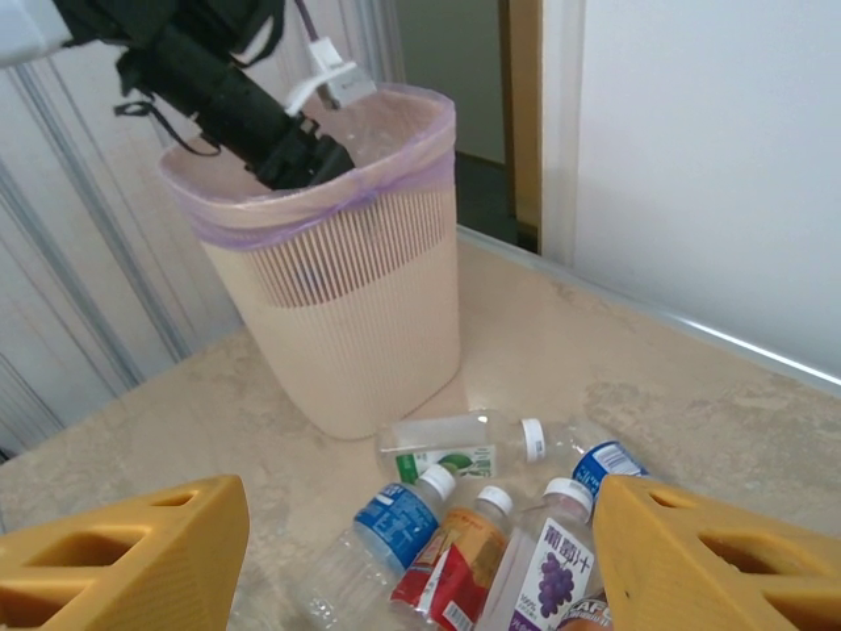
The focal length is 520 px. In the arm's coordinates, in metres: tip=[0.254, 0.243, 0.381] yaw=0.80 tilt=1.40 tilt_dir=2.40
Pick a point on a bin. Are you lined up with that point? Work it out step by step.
Bin: at (342, 303)
Spot straight below the gripper: below the picture
Error right in the picture ≈ -0.094 m
Error up in the picture ≈ 0.309 m
Picture right, in the arm's axes = (cos(yaw), sin(yaw)) = (cos(0.80), sin(0.80)) = (0.697, 0.717)
Picture up, in the arm's axes = (-sin(yaw), cos(yaw)) = (-0.717, 0.697)
Move = error right × picture right + error up × picture up = -0.094 × (0.697, 0.717) + 0.309 × (-0.717, 0.697) = (-0.287, 0.148) m
New position = tip + move = (0.254, 0.243) + (-0.287, 0.148) = (-0.033, 0.391) m
Length of the move = √((-0.287)² + 0.148²) = 0.323 m
Lined up (within 0.02 m)? 0.323 ≥ 0.02, so no
